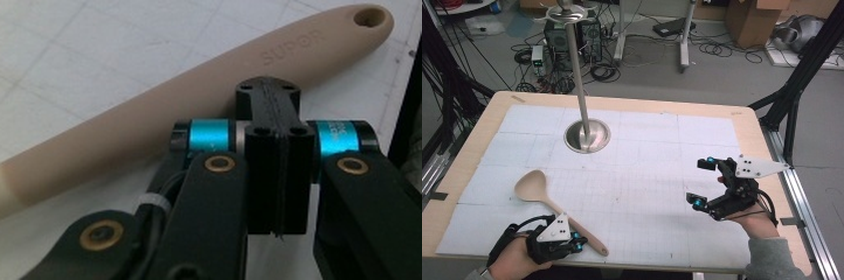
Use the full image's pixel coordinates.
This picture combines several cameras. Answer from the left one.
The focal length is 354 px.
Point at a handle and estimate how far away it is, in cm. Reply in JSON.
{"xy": [211, 86], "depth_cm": 9.9}
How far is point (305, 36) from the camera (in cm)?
10.8
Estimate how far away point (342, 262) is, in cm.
6.4
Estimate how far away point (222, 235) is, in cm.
4.9
